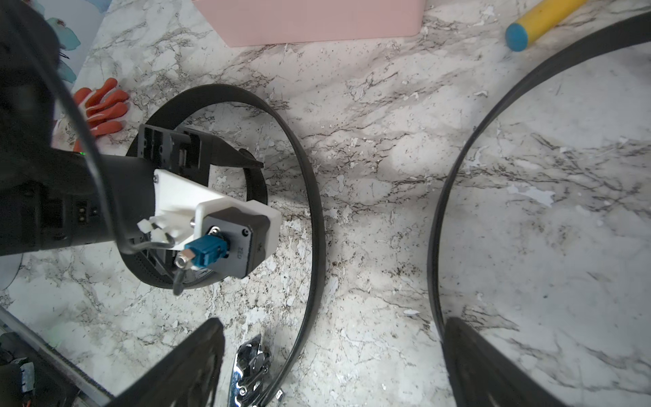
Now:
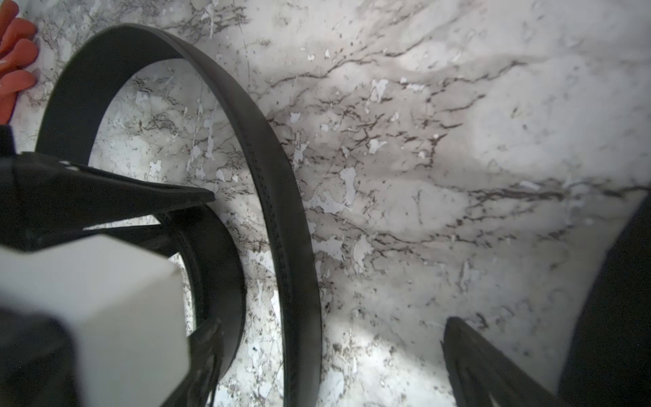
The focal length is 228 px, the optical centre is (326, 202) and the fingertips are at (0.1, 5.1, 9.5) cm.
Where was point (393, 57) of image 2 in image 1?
[360, 129]
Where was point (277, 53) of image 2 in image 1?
[305, 124]
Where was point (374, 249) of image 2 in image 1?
[352, 210]
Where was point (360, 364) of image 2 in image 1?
[347, 269]
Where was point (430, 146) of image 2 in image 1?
[376, 164]
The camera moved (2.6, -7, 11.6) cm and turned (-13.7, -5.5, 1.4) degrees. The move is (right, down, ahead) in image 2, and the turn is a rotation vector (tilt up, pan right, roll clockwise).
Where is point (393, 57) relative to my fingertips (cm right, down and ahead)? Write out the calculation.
Same point in image 1: (360, 129)
Lens distortion: small
Corrected for the turn = (360, 129) rotated by (13.7, 5.5, -1.4) degrees = (386, 59)
Parallax in x = 386 - 393 = -7 px, too small to triangulate
Depth by eye ≈ 11.0 cm
Right of the camera ≈ 3.2 cm
Down from the camera ≈ -6.5 cm
From the fingertips = (right, down, depth) - fingertips = (3.2, -6.5, 11.0) - (0.1, 5.1, 9.5) = (3.1, -11.6, 1.5) cm
Between the fingers? no
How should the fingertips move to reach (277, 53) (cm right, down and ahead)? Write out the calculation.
Same point in image 1: (305, 124)
Lens distortion: small
Corrected for the turn = (305, 124) rotated by (13.7, 5.5, -1.4) degrees = (323, 57)
Parallax in x = 323 - 277 = 46 px
Pixels from centre = 323 - 326 = -3 px
Depth = (focal length × move right - pixels from centre × move ahead) / parallax = (228 × 2.6 - (-3) × 11.6) / 46 = (592.8 - (-34.8)) / 46 = 627.6 / 46 = 13.6 cm
Right of the camera ≈ -3.0 cm
Down from the camera ≈ -8.2 cm
From the fingertips = (right, down, depth) - fingertips = (-3.0, -8.2, 13.6) - (0.1, 5.1, 9.5) = (-3.1, -13.3, 4.1) cm
Between the fingers? no
